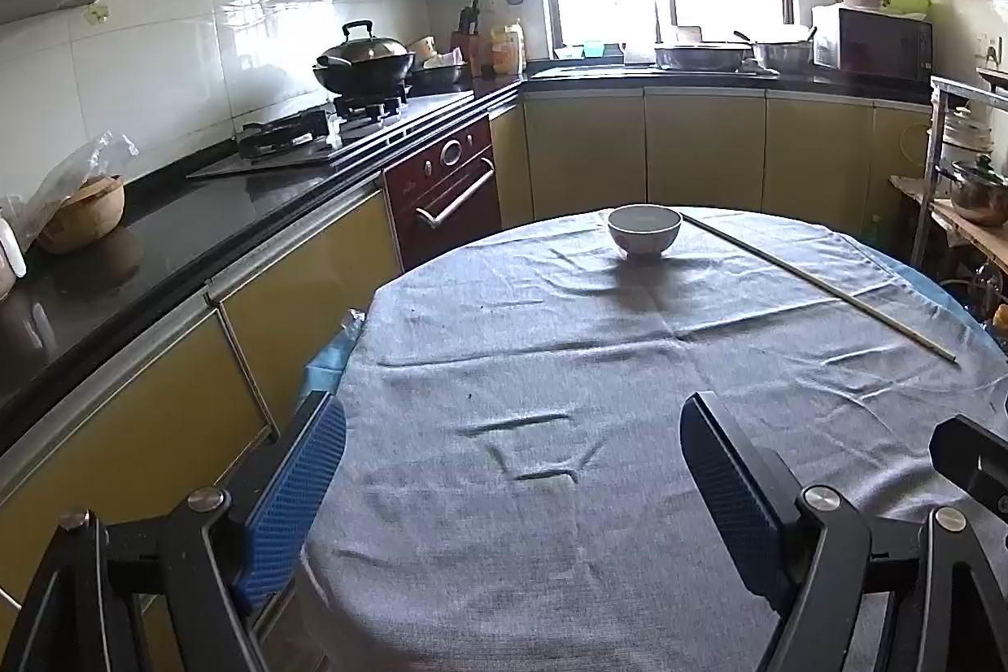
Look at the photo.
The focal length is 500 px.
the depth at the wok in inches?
The camera sees the wok at a depth of 46.9 inches.

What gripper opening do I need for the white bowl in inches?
The width across the white bowl works out to 4.0 inches.

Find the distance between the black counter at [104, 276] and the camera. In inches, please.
The camera sees the black counter at a depth of 19.0 inches.

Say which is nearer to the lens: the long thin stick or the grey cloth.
In the depth comparison of the long thin stick and the grey cloth, the closer one is the grey cloth.

